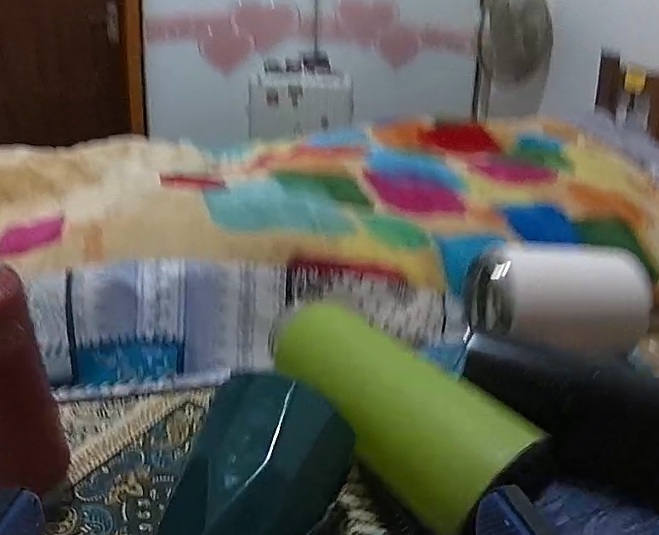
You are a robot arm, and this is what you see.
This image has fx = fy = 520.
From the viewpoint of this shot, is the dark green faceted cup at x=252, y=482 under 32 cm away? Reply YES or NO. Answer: YES
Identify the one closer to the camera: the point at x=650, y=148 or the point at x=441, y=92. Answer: point at x=650, y=148
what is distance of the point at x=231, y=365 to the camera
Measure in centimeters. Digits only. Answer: 50.6
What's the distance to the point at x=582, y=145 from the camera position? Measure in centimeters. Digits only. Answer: 116.7
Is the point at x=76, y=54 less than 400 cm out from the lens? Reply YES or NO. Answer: YES
